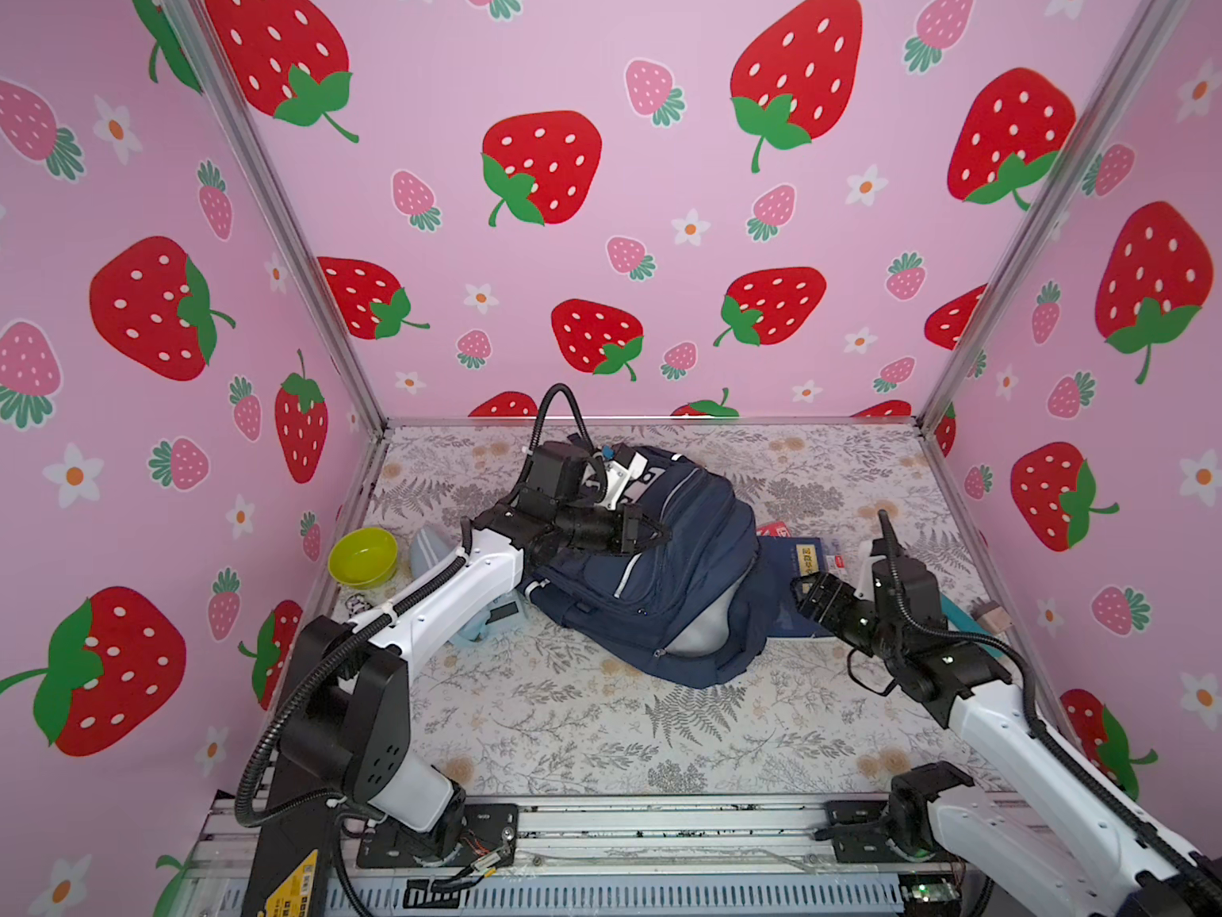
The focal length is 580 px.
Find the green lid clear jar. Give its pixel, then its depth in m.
(363, 563), 1.009 m
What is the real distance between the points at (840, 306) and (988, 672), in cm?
71.9
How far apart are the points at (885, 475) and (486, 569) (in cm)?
89.2
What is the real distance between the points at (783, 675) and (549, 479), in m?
0.507
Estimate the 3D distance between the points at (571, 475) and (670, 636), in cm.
28.8
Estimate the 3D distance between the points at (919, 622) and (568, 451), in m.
0.433
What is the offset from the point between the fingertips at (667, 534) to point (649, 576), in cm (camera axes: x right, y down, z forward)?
-2.5, 5.7, -0.9
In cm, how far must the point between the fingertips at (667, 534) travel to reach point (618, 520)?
10.6
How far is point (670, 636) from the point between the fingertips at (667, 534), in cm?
14.4
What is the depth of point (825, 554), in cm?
101.3
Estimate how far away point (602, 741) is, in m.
0.835
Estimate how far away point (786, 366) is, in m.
1.178
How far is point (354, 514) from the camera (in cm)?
113.7
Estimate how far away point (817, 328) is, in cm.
110.9
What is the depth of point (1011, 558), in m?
1.024
